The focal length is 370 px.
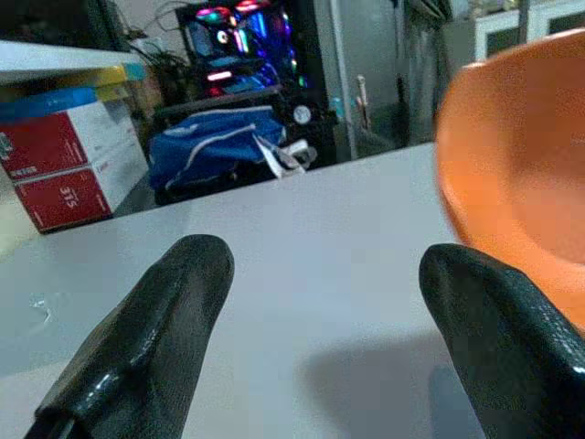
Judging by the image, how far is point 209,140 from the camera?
74.8 cm

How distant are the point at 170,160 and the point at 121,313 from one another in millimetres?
765

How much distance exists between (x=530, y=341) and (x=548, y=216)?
0.214 metres

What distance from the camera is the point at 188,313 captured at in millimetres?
74

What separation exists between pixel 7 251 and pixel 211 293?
0.730 metres

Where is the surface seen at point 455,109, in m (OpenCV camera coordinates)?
(0.099, -0.069, 0.231)

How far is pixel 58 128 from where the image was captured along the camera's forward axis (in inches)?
26.56

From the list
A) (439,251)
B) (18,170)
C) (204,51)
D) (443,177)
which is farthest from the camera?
(204,51)

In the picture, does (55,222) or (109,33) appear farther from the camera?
(109,33)

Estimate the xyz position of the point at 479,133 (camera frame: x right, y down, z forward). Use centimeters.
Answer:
(11.7, -5.5, 23.7)

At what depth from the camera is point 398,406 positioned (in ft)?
0.795

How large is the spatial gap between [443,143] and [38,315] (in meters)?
0.471

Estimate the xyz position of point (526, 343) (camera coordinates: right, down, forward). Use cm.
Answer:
(3.8, 2.1, 6.2)

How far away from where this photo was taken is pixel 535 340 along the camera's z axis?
6.1cm

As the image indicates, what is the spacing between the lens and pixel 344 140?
1.092m

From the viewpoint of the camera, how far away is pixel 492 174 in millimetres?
239

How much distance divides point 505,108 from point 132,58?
0.937 m

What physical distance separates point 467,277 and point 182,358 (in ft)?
0.204

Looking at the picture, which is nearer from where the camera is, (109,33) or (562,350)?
(562,350)

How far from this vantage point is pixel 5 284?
0.526 metres

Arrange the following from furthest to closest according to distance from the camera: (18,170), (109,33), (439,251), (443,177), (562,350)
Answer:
(109,33)
(18,170)
(443,177)
(439,251)
(562,350)

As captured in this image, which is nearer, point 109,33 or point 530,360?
point 530,360

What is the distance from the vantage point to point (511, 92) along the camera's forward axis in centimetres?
24.0
